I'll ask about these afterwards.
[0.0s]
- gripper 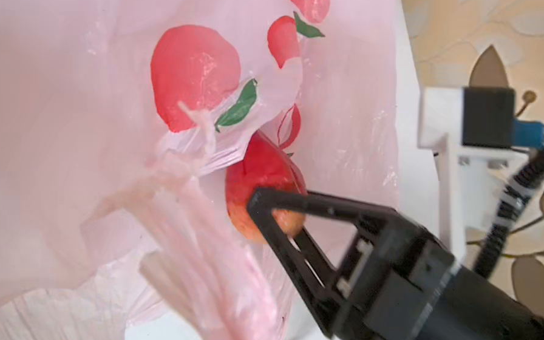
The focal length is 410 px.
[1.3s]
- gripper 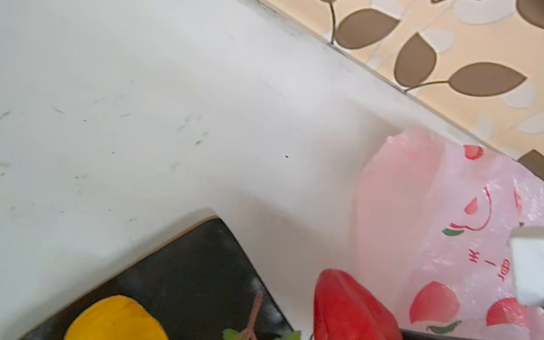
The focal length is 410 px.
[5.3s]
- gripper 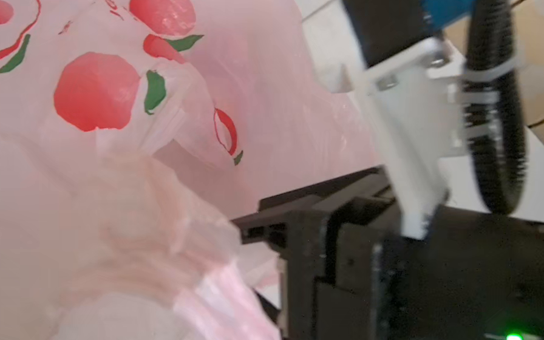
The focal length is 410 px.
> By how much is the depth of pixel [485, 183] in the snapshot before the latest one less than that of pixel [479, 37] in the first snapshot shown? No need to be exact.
0.15 m
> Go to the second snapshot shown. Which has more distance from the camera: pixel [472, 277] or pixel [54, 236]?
Pixel [472, 277]
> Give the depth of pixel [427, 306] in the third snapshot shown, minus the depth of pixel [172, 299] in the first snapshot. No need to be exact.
0.05 m
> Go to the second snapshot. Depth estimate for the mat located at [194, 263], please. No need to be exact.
0.37 m
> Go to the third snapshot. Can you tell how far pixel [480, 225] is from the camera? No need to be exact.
0.14 m
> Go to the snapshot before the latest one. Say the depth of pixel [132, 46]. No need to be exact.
0.46 m
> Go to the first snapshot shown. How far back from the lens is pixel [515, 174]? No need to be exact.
0.21 m
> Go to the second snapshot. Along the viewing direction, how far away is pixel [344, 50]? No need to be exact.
0.69 m
